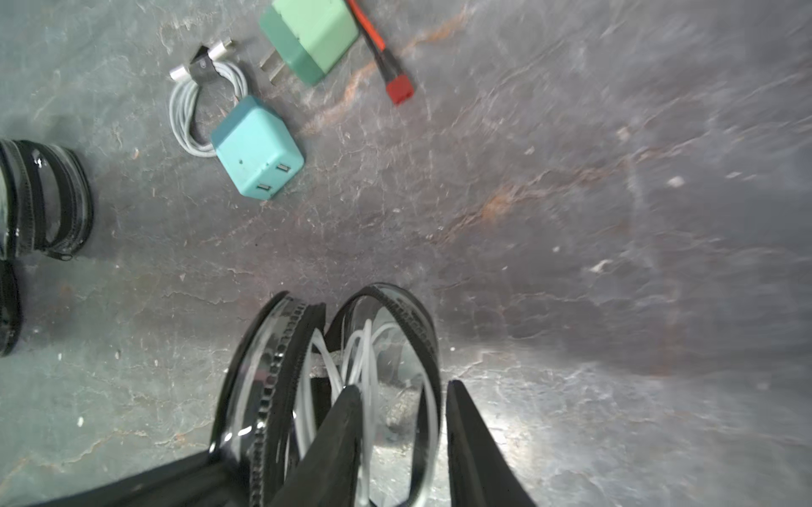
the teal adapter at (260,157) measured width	4.4 centimetres
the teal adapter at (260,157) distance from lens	16.8 centimetres
